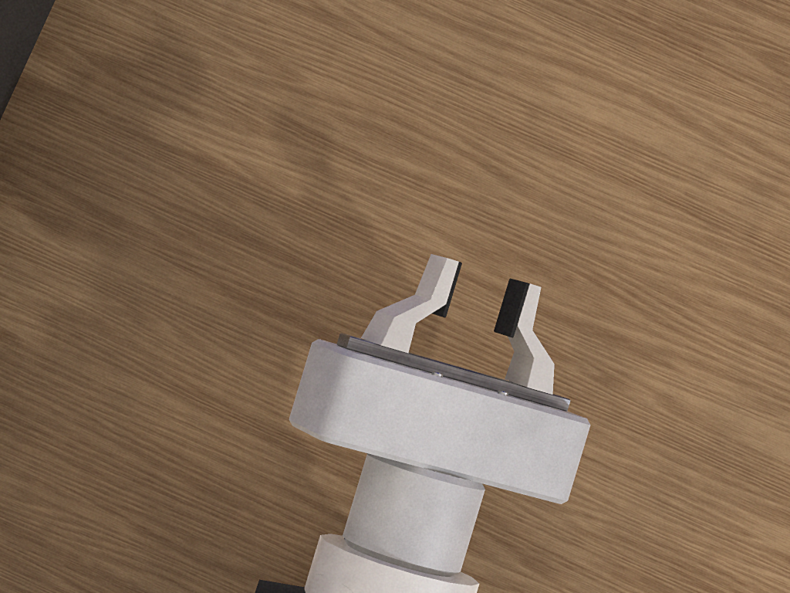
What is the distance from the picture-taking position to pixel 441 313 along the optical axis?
0.979 metres

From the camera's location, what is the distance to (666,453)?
1082 millimetres

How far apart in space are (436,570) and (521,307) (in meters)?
0.125

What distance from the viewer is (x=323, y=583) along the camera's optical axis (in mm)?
973

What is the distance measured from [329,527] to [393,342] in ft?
0.490

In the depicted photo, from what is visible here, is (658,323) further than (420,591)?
Yes

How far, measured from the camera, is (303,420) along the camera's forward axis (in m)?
0.969

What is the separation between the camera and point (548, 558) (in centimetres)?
107.8

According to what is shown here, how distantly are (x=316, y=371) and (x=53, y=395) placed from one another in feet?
0.580

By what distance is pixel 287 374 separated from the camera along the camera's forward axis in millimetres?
1084

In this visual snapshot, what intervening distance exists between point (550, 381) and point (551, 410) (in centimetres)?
1.7

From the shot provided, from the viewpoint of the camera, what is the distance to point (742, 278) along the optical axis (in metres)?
1.088

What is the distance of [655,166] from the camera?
1092 mm

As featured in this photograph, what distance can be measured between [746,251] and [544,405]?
0.157m

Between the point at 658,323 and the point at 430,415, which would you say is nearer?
the point at 430,415

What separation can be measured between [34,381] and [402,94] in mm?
233

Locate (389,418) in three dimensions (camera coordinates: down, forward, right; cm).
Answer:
(5.3, 95.7, -0.2)

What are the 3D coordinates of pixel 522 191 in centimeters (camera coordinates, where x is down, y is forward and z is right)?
(-5.3, 109.1, 6.4)

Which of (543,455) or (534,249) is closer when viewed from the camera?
(543,455)

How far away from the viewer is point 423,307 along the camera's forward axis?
0.973 meters

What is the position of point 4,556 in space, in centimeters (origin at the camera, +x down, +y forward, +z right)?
(12.8, 107.8, -19.3)
